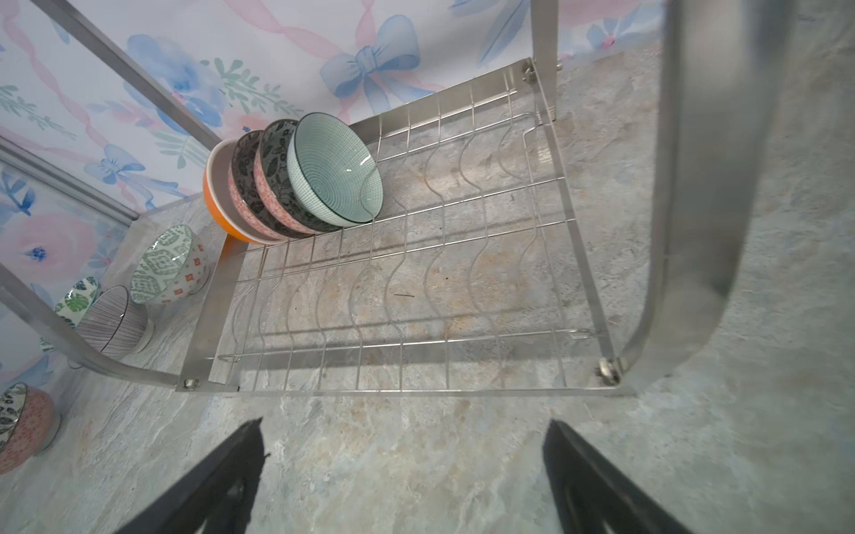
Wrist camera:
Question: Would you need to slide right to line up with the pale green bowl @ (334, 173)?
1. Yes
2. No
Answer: 2

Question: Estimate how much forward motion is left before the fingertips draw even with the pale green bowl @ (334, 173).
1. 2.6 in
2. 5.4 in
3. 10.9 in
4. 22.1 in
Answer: 3

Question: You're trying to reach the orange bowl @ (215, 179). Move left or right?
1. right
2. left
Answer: 2

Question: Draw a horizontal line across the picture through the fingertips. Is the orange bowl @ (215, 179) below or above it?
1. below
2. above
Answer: 2

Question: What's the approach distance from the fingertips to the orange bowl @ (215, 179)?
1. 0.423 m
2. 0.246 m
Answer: 2

